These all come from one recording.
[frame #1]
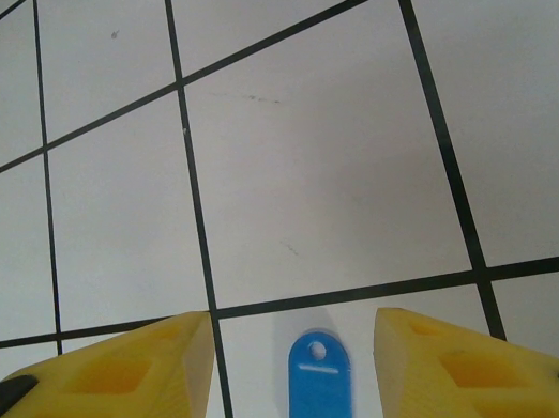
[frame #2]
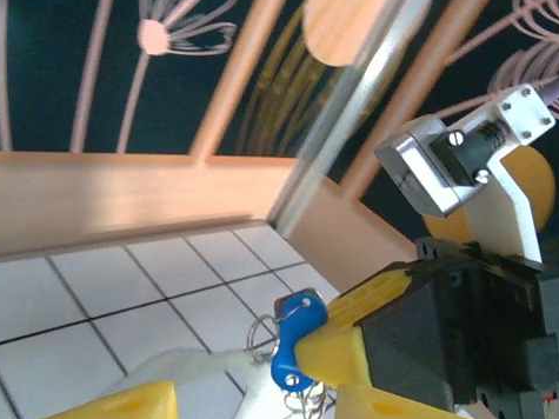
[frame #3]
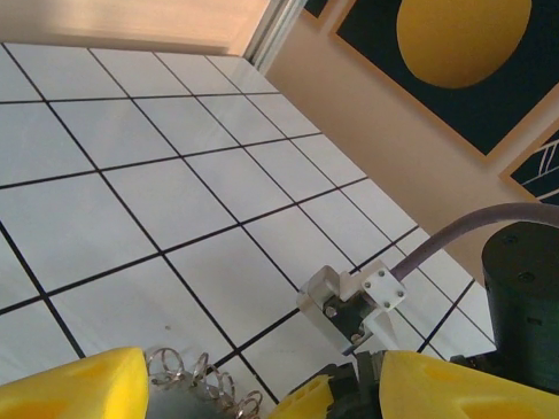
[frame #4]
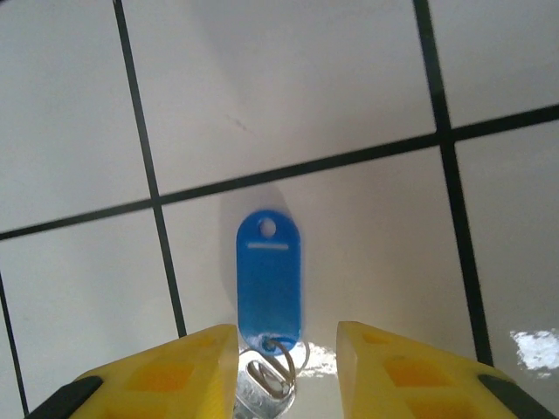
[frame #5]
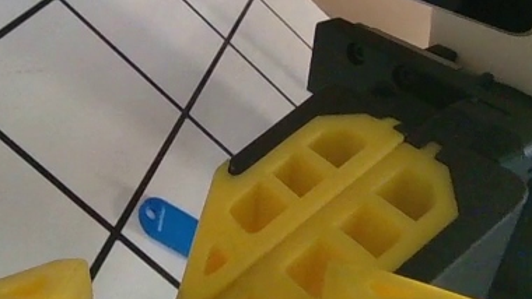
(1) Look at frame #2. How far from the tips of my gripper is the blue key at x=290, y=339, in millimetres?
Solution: About 129 mm from the blue key at x=290, y=339.
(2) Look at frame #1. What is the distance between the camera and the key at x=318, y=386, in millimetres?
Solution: It's about 141 mm away.
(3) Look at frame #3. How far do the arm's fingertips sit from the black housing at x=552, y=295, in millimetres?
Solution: The black housing at x=552, y=295 is 154 mm away.
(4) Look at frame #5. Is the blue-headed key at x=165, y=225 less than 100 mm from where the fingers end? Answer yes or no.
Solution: No.
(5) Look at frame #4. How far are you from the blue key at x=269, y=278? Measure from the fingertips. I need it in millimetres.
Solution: 25 mm, roughly.
